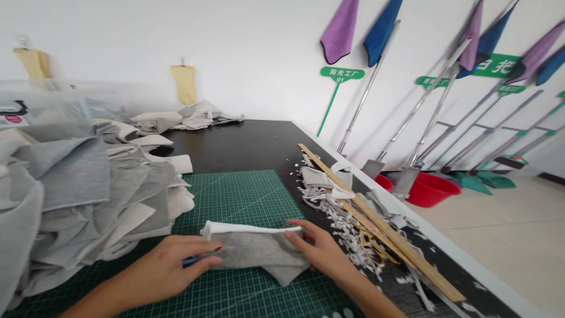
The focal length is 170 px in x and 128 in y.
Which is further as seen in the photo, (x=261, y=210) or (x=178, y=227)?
(x=261, y=210)

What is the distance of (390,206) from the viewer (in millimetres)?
516

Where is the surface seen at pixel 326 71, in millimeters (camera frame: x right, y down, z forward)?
(289, -765, 1091)

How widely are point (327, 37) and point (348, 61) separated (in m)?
0.248

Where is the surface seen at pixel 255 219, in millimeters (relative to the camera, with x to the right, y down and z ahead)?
(-65, 183, 409)

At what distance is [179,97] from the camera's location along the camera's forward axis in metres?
0.949

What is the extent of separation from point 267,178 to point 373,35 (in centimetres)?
120.3

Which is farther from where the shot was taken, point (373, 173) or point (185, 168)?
point (373, 173)

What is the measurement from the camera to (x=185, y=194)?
357mm

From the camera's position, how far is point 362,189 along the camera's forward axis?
593mm

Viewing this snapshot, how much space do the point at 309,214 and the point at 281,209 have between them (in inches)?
2.78

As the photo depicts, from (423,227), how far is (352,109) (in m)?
1.108

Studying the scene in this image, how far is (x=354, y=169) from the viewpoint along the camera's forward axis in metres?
0.713

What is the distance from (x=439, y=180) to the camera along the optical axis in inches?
69.30

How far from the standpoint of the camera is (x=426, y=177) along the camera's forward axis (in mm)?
1758

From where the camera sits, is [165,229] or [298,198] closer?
[165,229]

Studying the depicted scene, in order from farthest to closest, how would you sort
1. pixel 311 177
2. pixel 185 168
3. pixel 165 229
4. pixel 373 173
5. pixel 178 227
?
pixel 373 173 > pixel 311 177 > pixel 185 168 > pixel 178 227 > pixel 165 229

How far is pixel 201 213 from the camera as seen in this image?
1.295 ft

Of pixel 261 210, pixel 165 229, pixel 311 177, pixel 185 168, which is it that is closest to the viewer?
pixel 165 229

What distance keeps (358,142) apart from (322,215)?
1257 mm

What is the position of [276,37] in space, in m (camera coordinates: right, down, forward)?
(-0.037, -1.036, 0.981)

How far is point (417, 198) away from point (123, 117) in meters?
2.464

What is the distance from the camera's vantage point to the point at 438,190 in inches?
70.95
